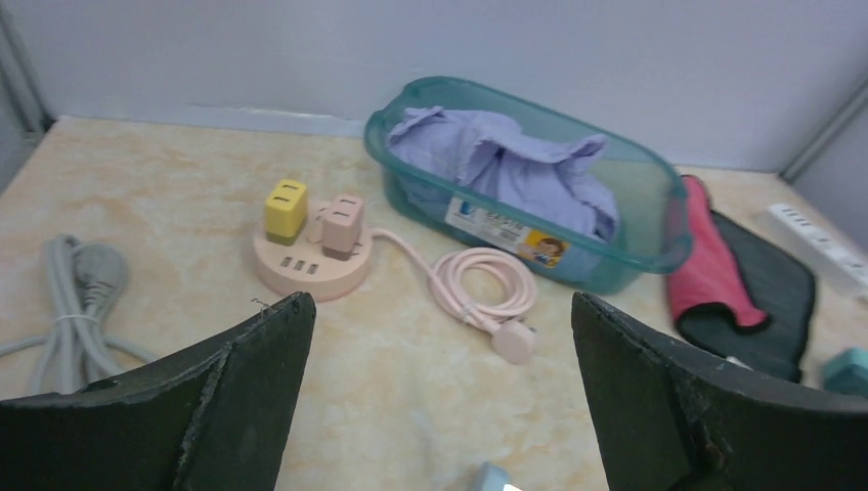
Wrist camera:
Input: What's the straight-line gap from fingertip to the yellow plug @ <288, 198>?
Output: About 10.8 inches.
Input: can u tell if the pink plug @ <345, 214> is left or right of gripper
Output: Left.
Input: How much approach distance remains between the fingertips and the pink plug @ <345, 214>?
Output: About 7.3 inches.
